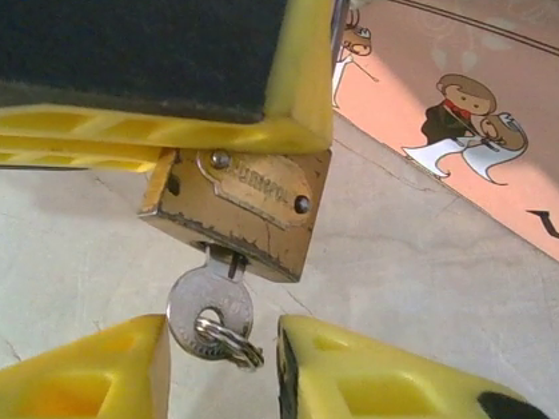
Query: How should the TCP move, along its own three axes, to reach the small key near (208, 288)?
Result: Left 0.3 cm, then up 1.3 cm, then back 0.0 cm.
